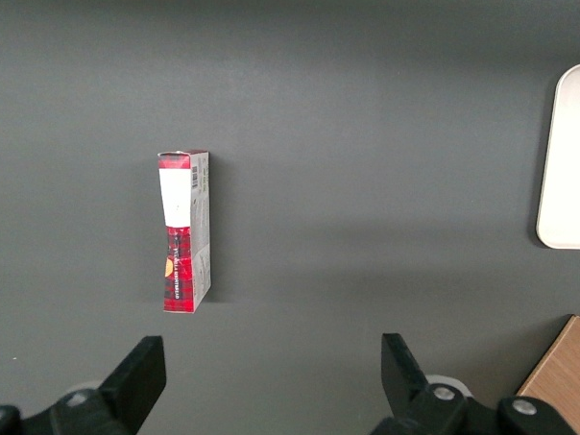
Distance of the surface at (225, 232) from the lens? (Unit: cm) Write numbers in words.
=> Fifty-four centimetres.
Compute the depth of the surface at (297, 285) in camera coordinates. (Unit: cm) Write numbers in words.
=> Fifty-six centimetres.
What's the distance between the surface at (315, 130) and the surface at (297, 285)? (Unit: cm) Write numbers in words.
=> Twenty-three centimetres.
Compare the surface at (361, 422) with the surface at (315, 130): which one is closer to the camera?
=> The surface at (315, 130).
